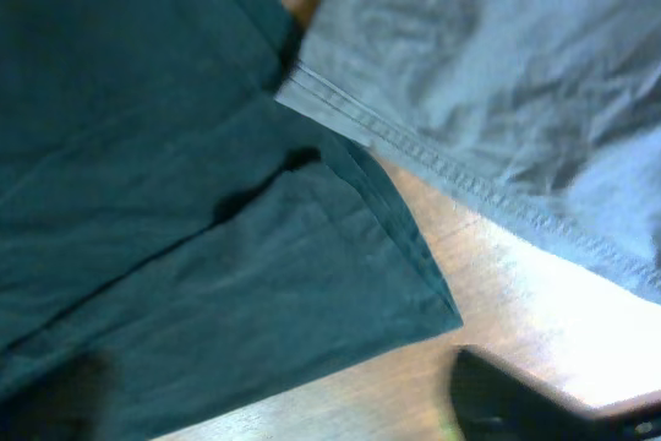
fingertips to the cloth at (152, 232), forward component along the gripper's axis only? around 165 mm
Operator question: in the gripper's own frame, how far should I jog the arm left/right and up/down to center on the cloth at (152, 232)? 85 mm left, 47 mm down
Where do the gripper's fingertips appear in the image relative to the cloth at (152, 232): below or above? below
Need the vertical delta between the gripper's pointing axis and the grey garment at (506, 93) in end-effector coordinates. 47 mm up
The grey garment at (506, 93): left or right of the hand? right
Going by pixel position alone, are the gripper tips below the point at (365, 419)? no
